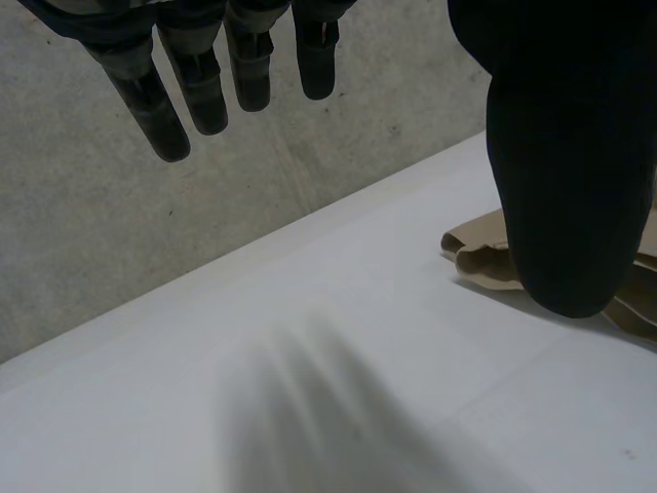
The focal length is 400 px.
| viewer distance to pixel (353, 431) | 21.8 cm. |
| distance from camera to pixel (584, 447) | 17.3 cm. |
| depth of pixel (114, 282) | 63.2 cm. |
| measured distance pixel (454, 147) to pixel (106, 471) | 73.7 cm. |
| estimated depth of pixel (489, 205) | 43.8 cm. |
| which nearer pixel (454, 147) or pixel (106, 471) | Pixel (106, 471). |
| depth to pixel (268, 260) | 55.8 cm. |
